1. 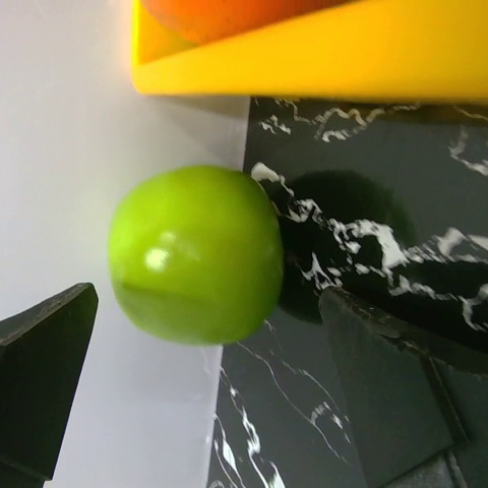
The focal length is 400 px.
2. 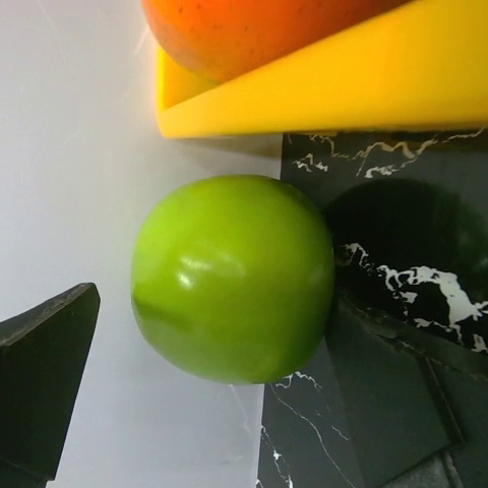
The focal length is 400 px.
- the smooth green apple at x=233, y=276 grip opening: 0.068 m
